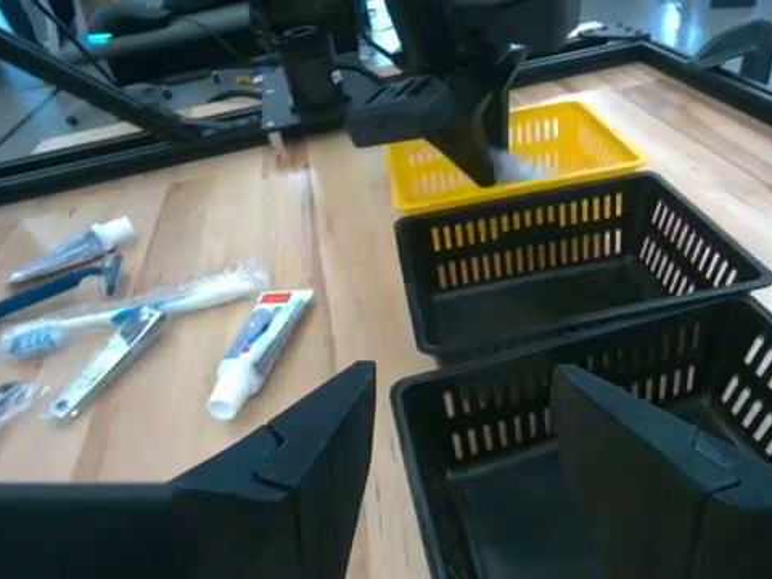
[request] If this photo were mirrored left-to-right, would the toothpaste tube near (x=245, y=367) appear on the left or right of the slim blue handle?
[reply] left
[request] If this photo were mirrored left-to-right, would the slim blue handle appear on the right or left of the toothpaste tube?
[reply] right
